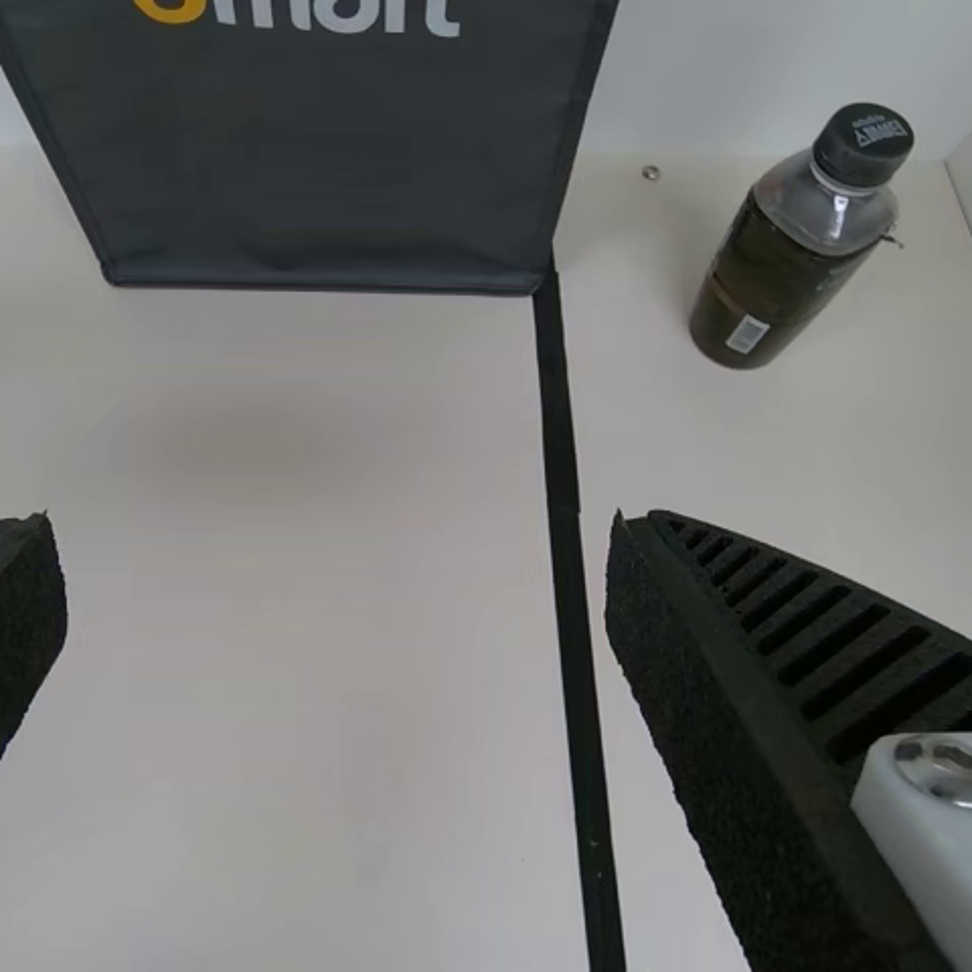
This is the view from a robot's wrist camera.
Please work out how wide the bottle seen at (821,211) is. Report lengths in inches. About 2.7 in, judging by the image.
